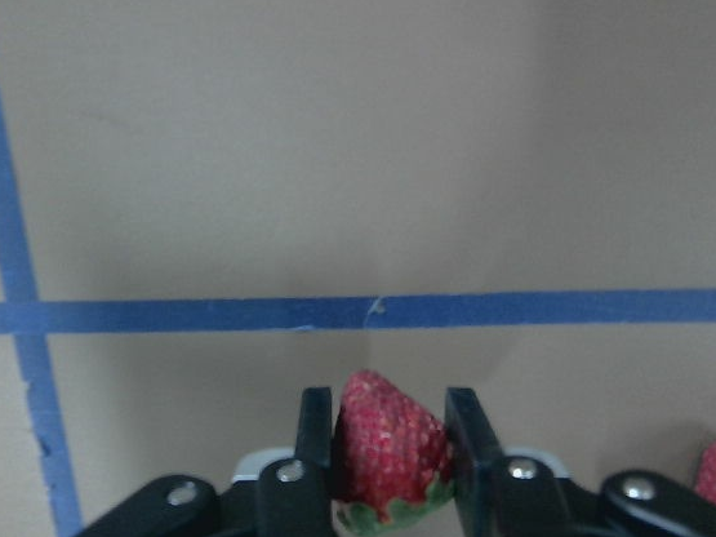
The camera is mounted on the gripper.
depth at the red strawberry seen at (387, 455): 13.8 centimeters
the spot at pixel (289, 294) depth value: 16.6 centimeters
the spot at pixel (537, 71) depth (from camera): 14.9 centimeters
